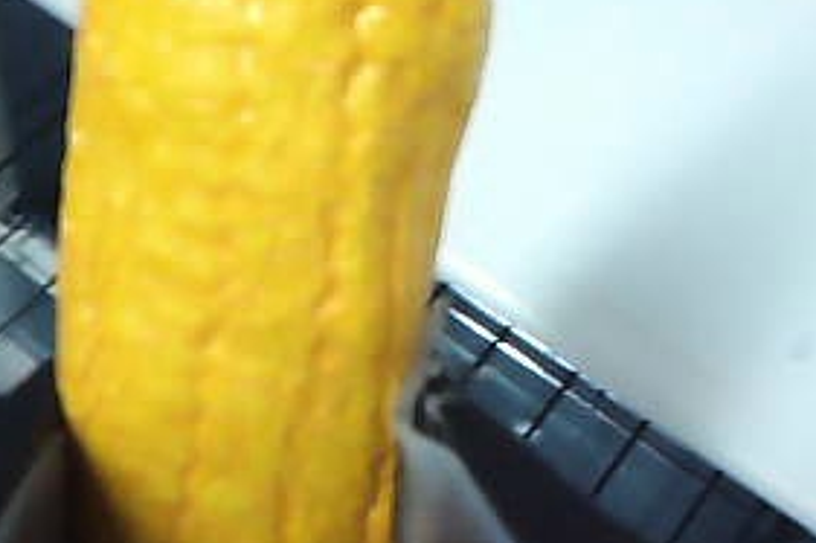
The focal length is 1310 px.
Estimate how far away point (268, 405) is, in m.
0.106
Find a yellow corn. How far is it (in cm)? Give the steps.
Position in the image: (277, 117)
Edge pixels: (66, 144), (447, 189)
Size in pixels = sqrt((447 - 66)^2 + (189 - 144)^2) = 384 px
True size: about 3.2 cm
Depth = focal length * true size / size in pixels = 1310 * 3.2 / 384 = 10.9 cm
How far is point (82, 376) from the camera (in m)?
0.112
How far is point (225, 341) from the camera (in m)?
0.105
